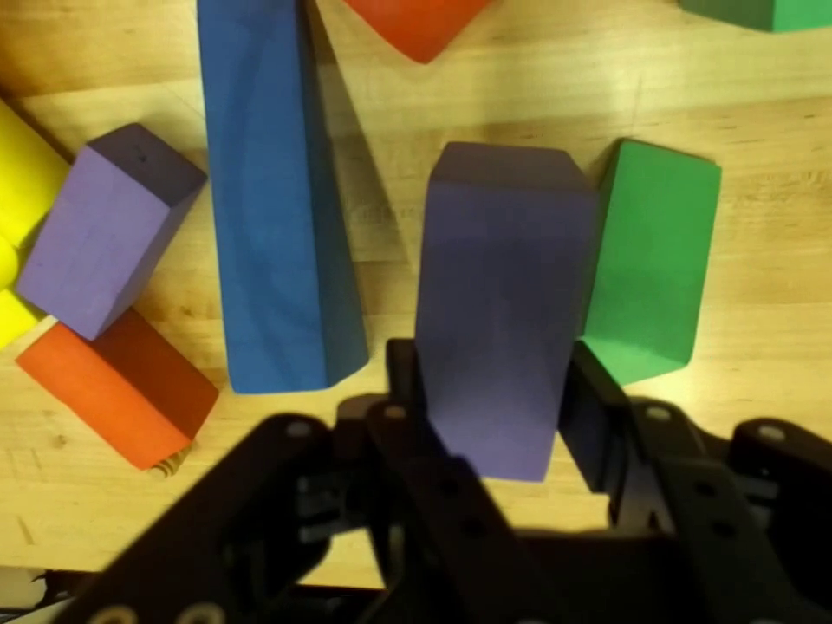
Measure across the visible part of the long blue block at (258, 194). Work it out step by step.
Actual size ≈ 4.6 cm
Edge pixels: (212, 199), (337, 187)
Size in the image = √((337 − 212)² + (199 − 187)²) = 126 px
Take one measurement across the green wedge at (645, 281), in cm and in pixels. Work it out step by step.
Actual size ≈ 8.4 cm
Edge pixels: (630, 383), (666, 148)
Size in the image = √((666 − 630)² + (383 − 148)²) = 238 px
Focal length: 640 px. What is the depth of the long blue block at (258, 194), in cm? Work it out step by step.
Distance from the camera = focal length × actual size / size in the image = 640 × 4.6 / 126 = 23.4 cm
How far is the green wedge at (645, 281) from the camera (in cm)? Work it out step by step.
Distance from the camera = focal length × actual size / size in the image = 640 × 8.4 / 238 = 22.6 cm
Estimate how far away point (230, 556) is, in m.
0.088
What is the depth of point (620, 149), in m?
0.223
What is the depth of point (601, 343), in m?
0.209
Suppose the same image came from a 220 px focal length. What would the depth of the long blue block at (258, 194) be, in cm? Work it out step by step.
Distance from the camera = focal length × actual size / size in the image = 220 × 4.6 / 126 = 8.0 cm
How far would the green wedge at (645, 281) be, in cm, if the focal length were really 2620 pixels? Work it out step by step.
Distance from the camera = focal length × actual size / size in the image = 2620 × 8.4 / 238 = 92.5 cm
